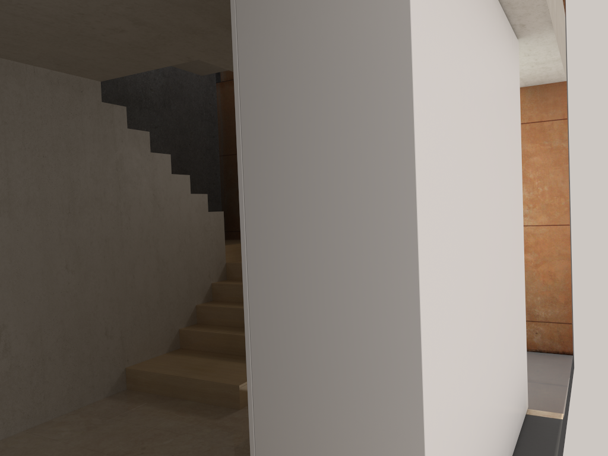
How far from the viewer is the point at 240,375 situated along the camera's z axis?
401cm

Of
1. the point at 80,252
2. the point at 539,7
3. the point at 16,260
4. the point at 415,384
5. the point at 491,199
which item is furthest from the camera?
the point at 80,252

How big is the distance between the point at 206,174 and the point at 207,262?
1.62 m

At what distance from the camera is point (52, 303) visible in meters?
3.77

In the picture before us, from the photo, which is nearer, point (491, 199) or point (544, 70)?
point (491, 199)

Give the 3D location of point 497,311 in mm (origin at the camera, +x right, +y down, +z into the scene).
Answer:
(942, 407, 2567)

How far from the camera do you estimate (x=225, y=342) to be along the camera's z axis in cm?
464

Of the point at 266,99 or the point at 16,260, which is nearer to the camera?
the point at 266,99

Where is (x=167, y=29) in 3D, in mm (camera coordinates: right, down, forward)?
(-796, -1155, 3063)

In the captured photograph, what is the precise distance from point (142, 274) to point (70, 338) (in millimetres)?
822

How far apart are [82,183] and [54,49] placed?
3.40 feet

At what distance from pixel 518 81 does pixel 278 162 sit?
7.99 feet

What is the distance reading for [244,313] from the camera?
1752 mm

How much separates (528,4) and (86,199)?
10.8ft

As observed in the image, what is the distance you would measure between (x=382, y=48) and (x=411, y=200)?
0.43 m

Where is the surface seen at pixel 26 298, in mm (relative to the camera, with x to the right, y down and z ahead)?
(-1896, 481, 3597)

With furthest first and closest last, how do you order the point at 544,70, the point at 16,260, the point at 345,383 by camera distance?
the point at 544,70
the point at 16,260
the point at 345,383

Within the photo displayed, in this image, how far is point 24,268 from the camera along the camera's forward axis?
3.59 meters

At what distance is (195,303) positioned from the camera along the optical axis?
5108mm

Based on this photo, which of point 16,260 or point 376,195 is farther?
point 16,260

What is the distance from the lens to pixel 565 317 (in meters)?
4.90

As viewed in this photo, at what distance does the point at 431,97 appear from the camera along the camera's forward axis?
160cm

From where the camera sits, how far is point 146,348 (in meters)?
4.54
